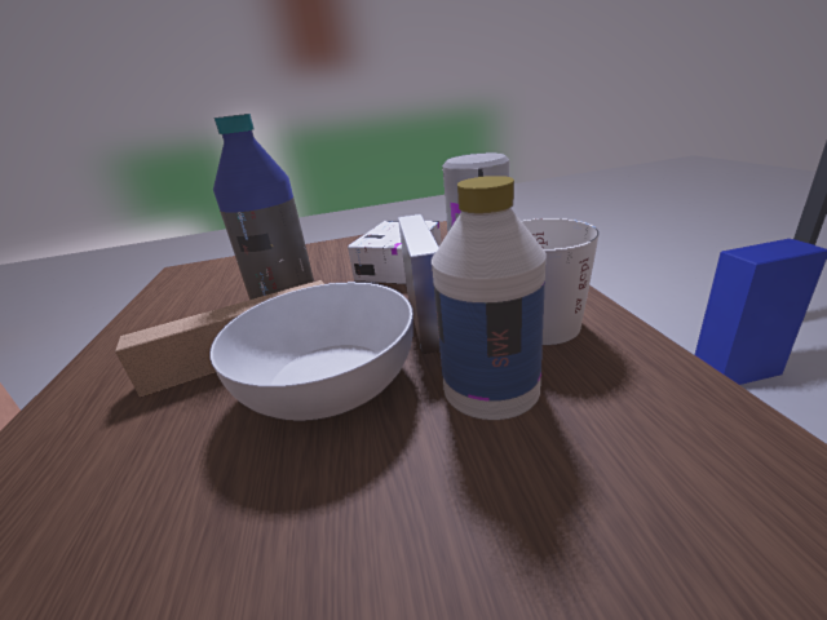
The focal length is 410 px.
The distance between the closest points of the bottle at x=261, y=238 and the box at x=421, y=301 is 9.7 cm.
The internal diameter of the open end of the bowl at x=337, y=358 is 13.3 cm.
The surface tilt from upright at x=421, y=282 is 0 deg.
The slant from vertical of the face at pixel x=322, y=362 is 90 deg.
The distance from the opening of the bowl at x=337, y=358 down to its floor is 4.6 cm.
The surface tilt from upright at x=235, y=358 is 20 deg.
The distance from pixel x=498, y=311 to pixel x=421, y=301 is 9.5 cm.
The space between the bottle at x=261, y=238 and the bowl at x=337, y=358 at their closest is 6.0 cm.
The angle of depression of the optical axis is 28 deg.
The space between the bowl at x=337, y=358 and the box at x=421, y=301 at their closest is 0.7 cm.
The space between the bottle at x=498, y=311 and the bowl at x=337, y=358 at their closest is 1.8 cm.
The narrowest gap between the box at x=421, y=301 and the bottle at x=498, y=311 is 2.2 cm.
